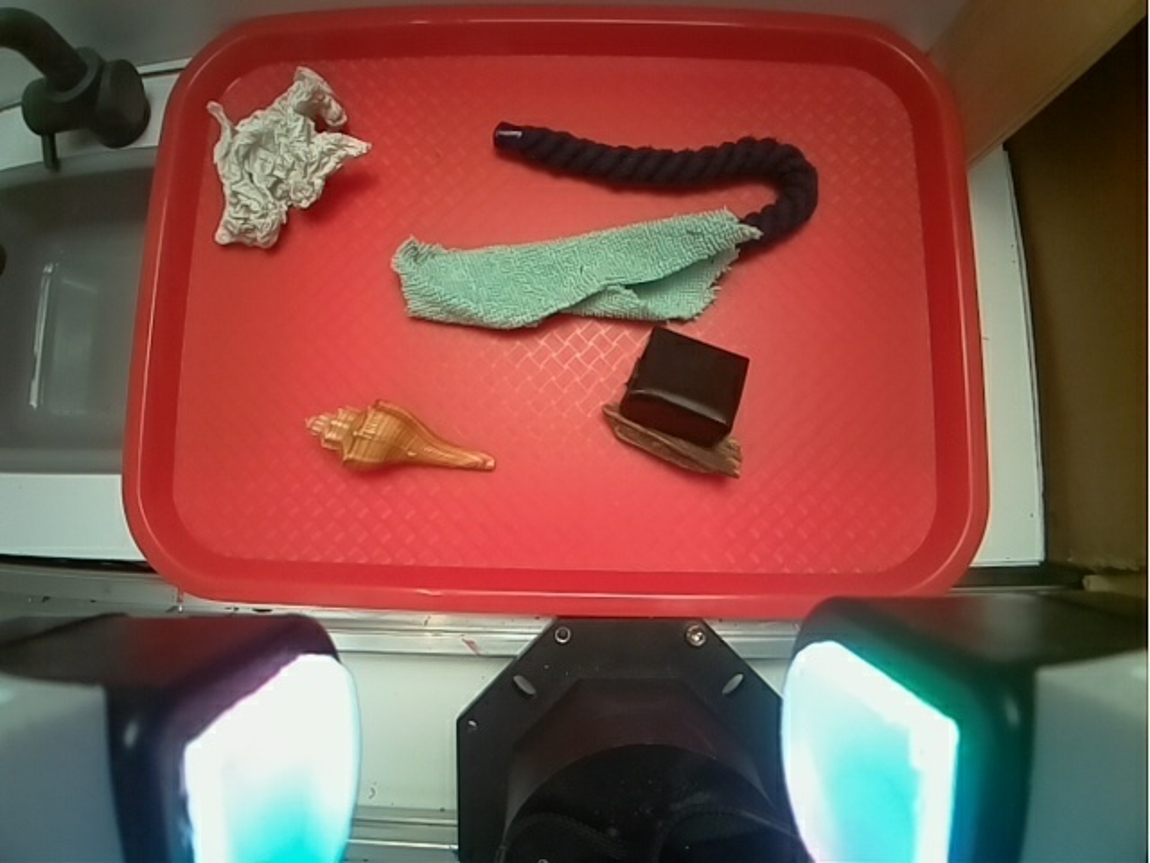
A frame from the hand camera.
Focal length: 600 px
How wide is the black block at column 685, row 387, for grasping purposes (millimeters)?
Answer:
48mm.
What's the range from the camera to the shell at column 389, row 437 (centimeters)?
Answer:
27.2cm.
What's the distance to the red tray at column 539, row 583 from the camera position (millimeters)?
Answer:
277mm.
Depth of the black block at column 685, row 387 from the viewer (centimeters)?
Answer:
25.7cm.
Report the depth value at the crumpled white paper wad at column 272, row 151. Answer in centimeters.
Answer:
28.0cm.
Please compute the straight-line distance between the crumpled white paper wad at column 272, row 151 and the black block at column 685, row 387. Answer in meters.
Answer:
0.228m.
